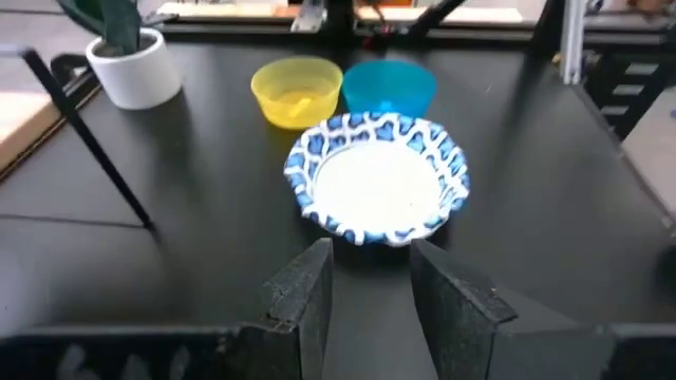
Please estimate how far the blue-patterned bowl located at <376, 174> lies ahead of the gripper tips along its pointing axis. About 26.3 centimetres.
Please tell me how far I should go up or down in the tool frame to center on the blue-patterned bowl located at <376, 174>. 5.3 centimetres down.
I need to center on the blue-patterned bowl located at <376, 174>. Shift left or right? Right!
